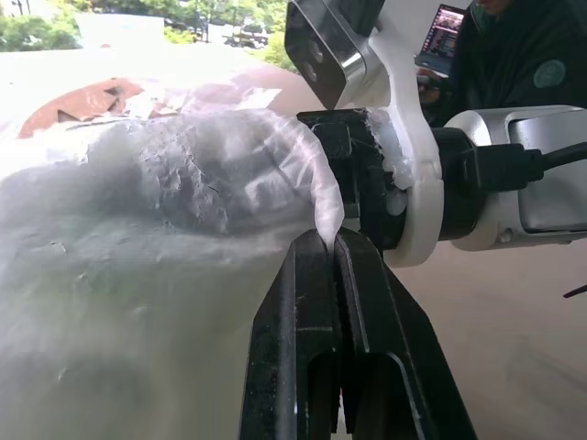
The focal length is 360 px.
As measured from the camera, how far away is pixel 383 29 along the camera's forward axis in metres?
0.122

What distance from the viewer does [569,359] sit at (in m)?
0.239

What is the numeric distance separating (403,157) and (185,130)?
0.068 metres

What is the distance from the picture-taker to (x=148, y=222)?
0.099 m

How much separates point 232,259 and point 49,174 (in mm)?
52

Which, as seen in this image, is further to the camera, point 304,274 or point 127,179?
point 127,179

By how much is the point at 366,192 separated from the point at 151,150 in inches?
2.57

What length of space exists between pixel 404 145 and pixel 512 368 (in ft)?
0.628

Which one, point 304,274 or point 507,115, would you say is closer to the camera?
point 304,274

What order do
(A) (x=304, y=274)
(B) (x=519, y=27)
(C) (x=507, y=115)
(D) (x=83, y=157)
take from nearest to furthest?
1. (A) (x=304, y=274)
2. (D) (x=83, y=157)
3. (C) (x=507, y=115)
4. (B) (x=519, y=27)

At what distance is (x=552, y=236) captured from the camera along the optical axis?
13.8cm

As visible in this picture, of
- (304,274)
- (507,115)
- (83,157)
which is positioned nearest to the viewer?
(304,274)

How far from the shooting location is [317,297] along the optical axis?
66mm

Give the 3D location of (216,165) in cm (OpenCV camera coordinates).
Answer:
(-2.3, -1.7, 10.8)

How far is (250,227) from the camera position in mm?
103

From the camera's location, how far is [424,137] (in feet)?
0.374

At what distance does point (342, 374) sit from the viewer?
0.061 meters

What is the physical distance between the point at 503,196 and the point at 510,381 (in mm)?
151

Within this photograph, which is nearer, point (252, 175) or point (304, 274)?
point (304, 274)

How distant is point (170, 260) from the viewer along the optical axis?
0.315ft

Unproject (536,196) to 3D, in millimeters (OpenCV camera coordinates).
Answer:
(89, -9, 131)

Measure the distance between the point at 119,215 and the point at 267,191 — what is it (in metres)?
0.041

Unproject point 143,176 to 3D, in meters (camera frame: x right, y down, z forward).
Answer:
(-0.042, -0.013, 0.101)
